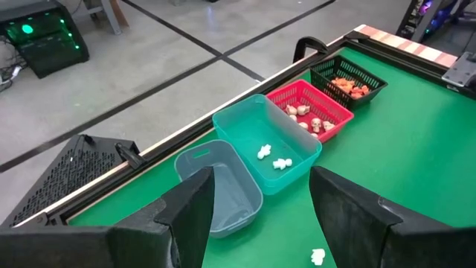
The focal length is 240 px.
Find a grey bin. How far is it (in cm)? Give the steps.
Pixel: (239, 194)
Endpoints: (199, 145), (243, 226)
Span in pixels = sqrt((243 - 199)**2 + (226 - 145)**2) = 92 px
Physical span ~ 15.7 cm
Distance from the camera = focal length * physical span / span in pixels = 240 * 15.7 / 92 = 41.0 cm
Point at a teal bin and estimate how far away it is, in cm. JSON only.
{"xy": [253, 125], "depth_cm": 53.4}
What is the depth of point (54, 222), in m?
0.384
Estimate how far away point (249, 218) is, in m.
0.354
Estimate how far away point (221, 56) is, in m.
2.331
